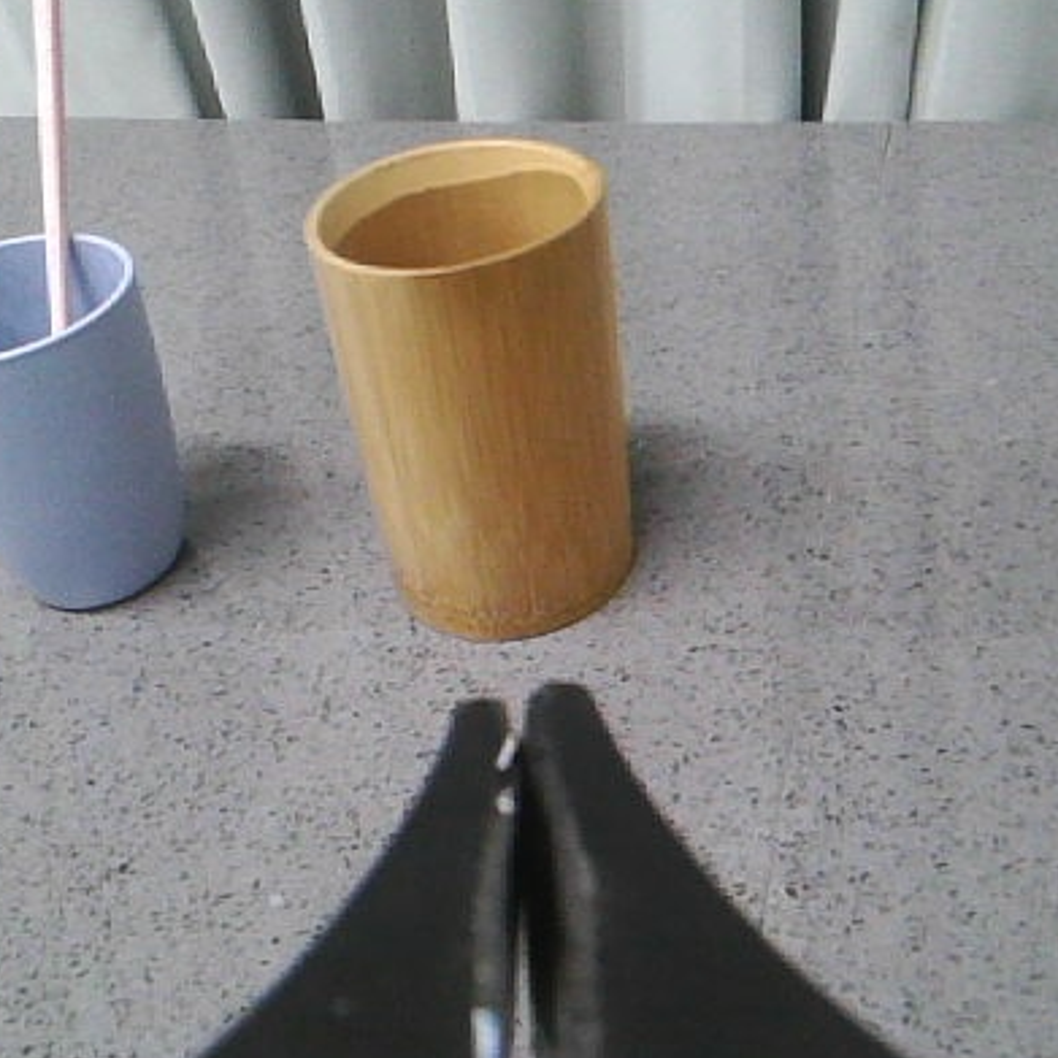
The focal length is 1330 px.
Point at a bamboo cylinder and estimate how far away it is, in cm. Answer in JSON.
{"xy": [472, 385], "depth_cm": 34.4}
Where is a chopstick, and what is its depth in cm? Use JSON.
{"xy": [50, 96], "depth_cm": 40.7}
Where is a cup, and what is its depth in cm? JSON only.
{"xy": [39, 420], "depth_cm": 38.0}
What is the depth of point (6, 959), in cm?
33.3
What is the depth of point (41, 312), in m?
0.440
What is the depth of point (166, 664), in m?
0.413
